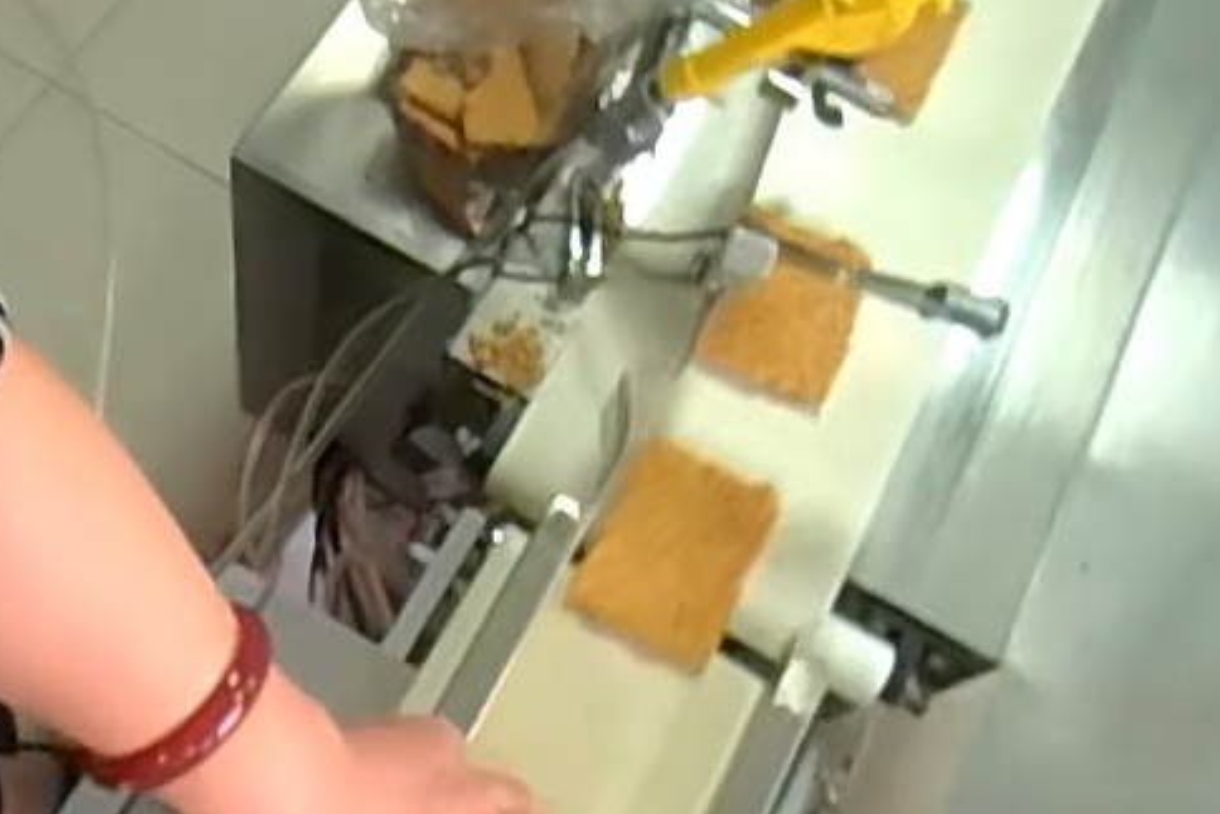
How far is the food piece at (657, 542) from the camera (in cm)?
67.1
